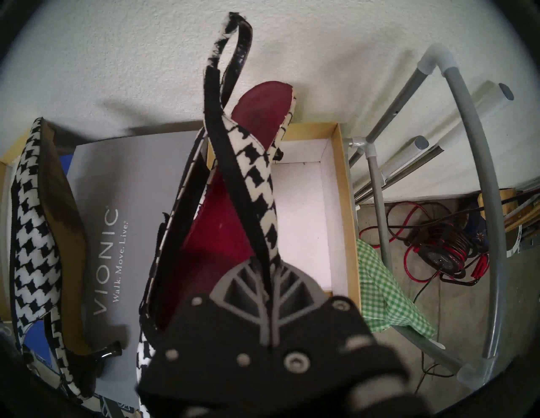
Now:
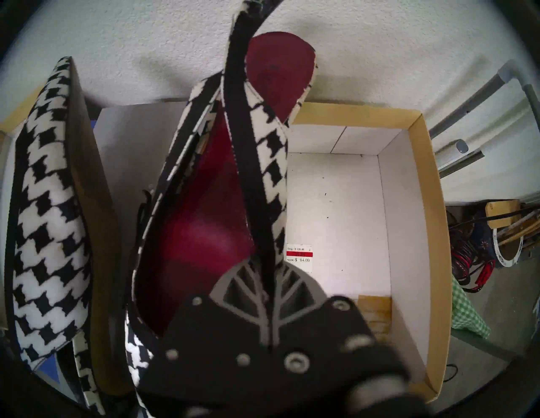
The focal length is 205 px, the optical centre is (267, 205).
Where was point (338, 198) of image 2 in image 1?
[282, 204]
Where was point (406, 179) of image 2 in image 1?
[333, 184]
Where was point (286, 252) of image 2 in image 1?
hidden
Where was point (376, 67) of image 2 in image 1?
[299, 84]
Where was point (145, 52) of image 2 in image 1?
[106, 96]
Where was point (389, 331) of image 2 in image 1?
hidden
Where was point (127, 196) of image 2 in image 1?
[93, 214]
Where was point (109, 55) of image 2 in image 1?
[79, 100]
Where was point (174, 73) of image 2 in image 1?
[132, 109]
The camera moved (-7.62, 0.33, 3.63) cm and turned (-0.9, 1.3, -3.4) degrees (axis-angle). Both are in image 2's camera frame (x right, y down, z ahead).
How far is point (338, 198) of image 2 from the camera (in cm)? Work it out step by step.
Match in image 1: (282, 204)
Lens distortion: small
Without the rotation = (282, 204) rotated by (0.9, -1.3, 3.4) degrees = (277, 202)
Disparity in x = 277 − 338 = -61 px
Pixels from centre = 277 − 267 = 10 px
Depth = (focal length × move right − pixels from centre × move ahead) ÷ disparity = (205 × (-7.62) − 10 × 3.63) ÷ (-61) = (-1562.1 − 36.3) ÷ (-61) = -1598.4 ÷ (-61) = 26.2 cm
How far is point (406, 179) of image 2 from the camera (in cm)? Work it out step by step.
Match in image 1: (333, 184)
Lens distortion: too large to triangulate
Estimated depth ≈ 21.0 cm
